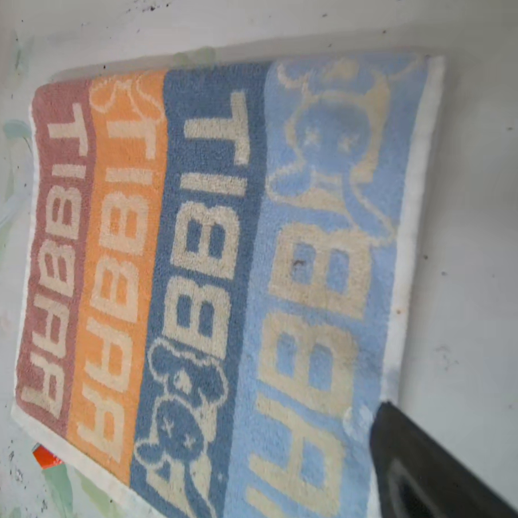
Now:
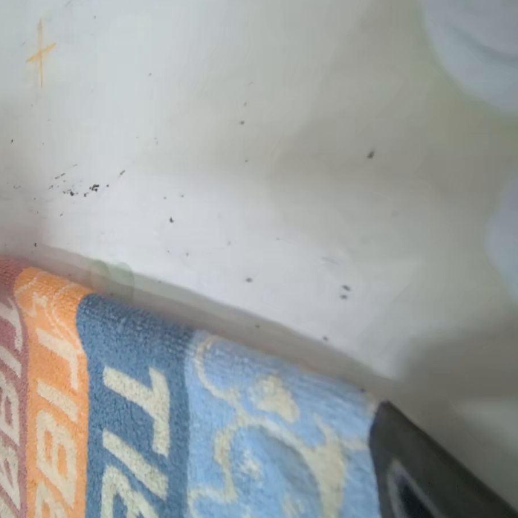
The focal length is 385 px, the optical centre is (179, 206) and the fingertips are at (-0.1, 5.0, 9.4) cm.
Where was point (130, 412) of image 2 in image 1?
[211, 147]
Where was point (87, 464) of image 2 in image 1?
[161, 211]
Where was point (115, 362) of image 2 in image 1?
[198, 111]
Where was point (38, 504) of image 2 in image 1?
[98, 276]
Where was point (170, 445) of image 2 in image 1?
[250, 151]
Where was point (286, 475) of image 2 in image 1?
[343, 121]
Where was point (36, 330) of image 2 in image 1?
[107, 125]
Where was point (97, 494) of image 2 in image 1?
[171, 229]
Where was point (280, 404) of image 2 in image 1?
[342, 69]
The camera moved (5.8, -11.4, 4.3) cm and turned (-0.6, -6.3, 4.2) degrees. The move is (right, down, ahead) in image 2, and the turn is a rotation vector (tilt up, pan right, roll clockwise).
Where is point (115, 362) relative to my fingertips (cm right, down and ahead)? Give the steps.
Same point in image 1: (198, 111)
Lens distortion: small
Without the rotation = (198, 111) rotated by (0.6, 6.3, -4.2) degrees = (234, 103)
Parallax in y = 103 − 362 = -259 px
Pixels from centre = 103 − 206 = -103 px
Depth = (focal length × move down − pixels from centre × move ahead) ÷ parallax = (385 × (-11.4) − (-103) × 4.3) ÷ (-259) = (-4389 − (-442.9)) ÷ (-259) = -3946.1 ÷ (-259) = 15.2 cm
Right of the camera ≈ -2.5 cm
Down from the camera ≈ 5.8 cm
Offset = (right, down, depth) − fingertips = (-2.5, 5.8, 15.2) − (-0.1, 5.0, 9.4) = (-2.4, 0.8, 5.8) cm
If I closed now, would that point be between the fingertips? no
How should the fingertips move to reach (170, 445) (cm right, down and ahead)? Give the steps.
Same point in image 1: (250, 151)
Lens distortion: small
Without the rotation = (250, 151) rotated by (0.6, 6.3, -4.2) degrees = (290, 139)
Parallax in y = 139 − 445 = -306 px
Pixels from centre = 139 − 206 = -67 px
Depth = (focal length × move down − pixels from centre × move ahead) ÷ parallax = (385 × (-11.4) − (-67) × 4.3) ÷ (-306) = (-4389 − (-288.1)) ÷ (-306) = -4100.9 ÷ (-306) = 13.4 cm
Right of the camera ≈ -0.3 cm
Down from the camera ≈ 7.7 cm
Offset = (right, down, depth) − fingertips = (-0.3, 7.7, 13.4) − (-0.1, 5.0, 9.4) = (-0.2, 2.7, 4.0) cm
If I closed now, would that point be between the fingertips? no
